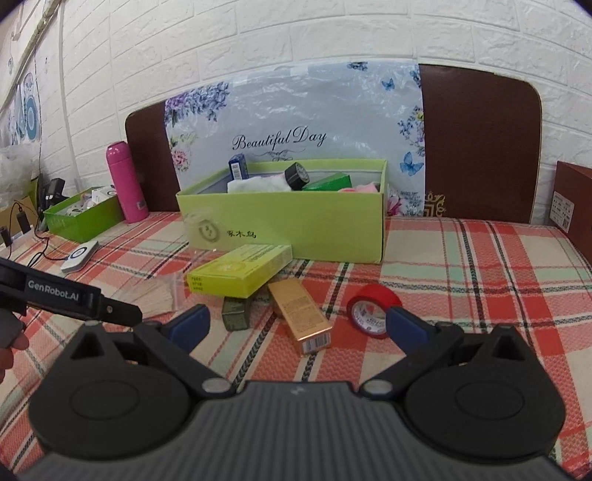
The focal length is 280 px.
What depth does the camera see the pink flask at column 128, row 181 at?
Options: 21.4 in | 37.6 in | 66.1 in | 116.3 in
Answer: 21.4 in
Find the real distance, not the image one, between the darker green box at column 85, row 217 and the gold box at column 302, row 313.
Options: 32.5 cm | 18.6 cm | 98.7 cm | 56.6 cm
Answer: 56.6 cm
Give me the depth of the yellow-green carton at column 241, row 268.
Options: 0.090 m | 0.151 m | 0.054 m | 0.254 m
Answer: 0.254 m
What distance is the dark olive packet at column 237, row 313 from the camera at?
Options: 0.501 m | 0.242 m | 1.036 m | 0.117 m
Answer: 0.242 m
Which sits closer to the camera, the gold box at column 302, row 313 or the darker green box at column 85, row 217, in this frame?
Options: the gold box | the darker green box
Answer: the gold box
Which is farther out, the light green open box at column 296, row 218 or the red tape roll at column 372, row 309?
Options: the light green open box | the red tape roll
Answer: the light green open box
